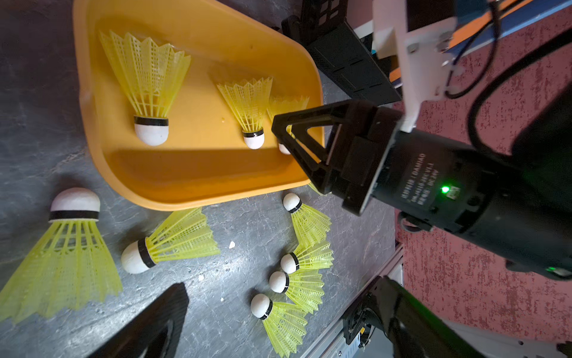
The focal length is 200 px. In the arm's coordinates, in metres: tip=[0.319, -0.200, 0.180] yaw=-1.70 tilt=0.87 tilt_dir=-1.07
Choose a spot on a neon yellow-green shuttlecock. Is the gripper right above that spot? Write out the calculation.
Neon yellow-green shuttlecock: pixel (181, 239)
Where the gripper would land: (193, 238)
Offset right in the image ≈ -0.007 m
Offset up in the image ≈ -0.001 m
Image right, in the arm's axes = (cos(yaw), sin(yaw)) = (cos(-1.70), sin(-1.70)) = (-0.129, -0.992)
Image up, in the arm's axes = (-sin(yaw), cos(yaw)) = (0.992, -0.129)
Move = offset right × image right + offset up × image up = -0.007 × (-0.129, -0.992) + (-0.001) × (0.992, -0.129) = (0.000, 0.007) m
Target = tip + move = (0.319, -0.200) + (0.000, 0.007) = (0.319, -0.193) m
Length of the move = √(0.000² + 0.007²) = 0.007 m
Lined up (within 0.02 m)? 0.007 < 0.02, so yes
